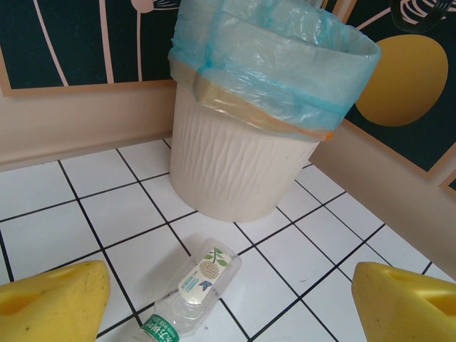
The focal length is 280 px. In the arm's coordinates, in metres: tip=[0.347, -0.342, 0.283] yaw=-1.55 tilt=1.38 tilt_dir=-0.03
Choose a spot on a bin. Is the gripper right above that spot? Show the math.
Bin: pixel (242, 164)
Spot straight below the gripper: below the picture
Offset right in the picture ≈ 0.054 m
Offset up in the picture ≈ 0.250 m
Picture right, in the arm's axes = (cos(yaw), sin(yaw)) = (cos(-1.55), sin(-1.55)) = (0.021, -1.000)
Picture up, in the arm's axes = (-sin(yaw), cos(yaw)) = (1.000, 0.021)
Move = offset right · picture right + offset up · picture up = 0.054 · (0.021, -1.000) + 0.250 · (1.000, 0.021) = (0.251, -0.049) m
Goal = tip + move = (0.347, -0.342) + (0.251, -0.049) = (0.598, -0.391) m
Length of the move = √(0.251² + (-0.049)²) = 0.256 m
Lined up (within 0.02 m)? 0.256 ≥ 0.02, so no
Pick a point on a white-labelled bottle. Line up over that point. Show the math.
White-labelled bottle: pixel (192, 288)
Spot straight below the gripper: below the picture
Offset right in the picture ≈ 0.017 m
Offset up in the picture ≈ 0.112 m
Picture right, in the arm's axes = (cos(yaw), sin(yaw)) = (cos(-1.55), sin(-1.55)) = (0.021, -1.000)
Picture up, in the arm's axes = (-sin(yaw), cos(yaw)) = (1.000, 0.021)
Move = offset right · picture right + offset up · picture up = 0.017 · (0.021, -1.000) + 0.112 · (1.000, 0.021) = (0.112, -0.015) m
Goal = tip + move = (0.347, -0.342) + (0.112, -0.015) = (0.459, -0.357) m
Length of the move = √(0.112² + (-0.015)²) = 0.113 m
Lined up already (within 0.02 m)? 0.113 ≥ 0.02, so no
